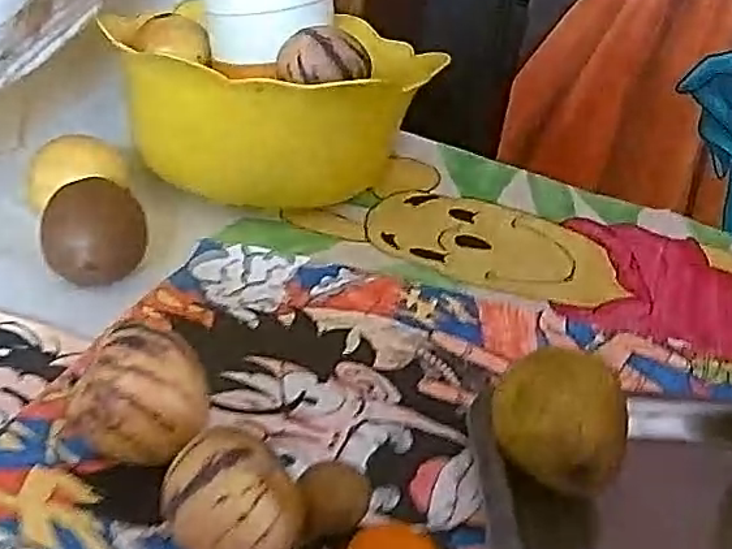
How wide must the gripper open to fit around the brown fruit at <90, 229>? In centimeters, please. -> 5.5
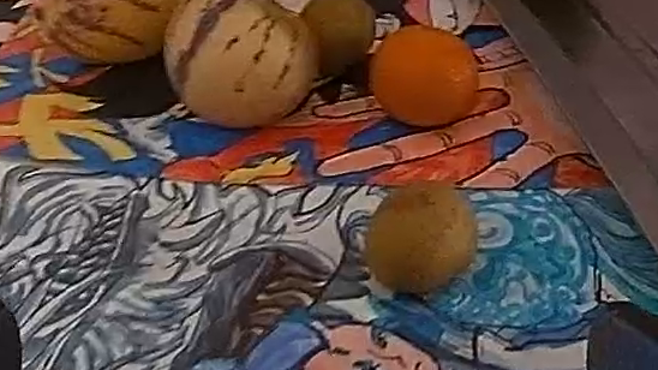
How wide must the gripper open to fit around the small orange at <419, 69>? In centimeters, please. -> 3.4
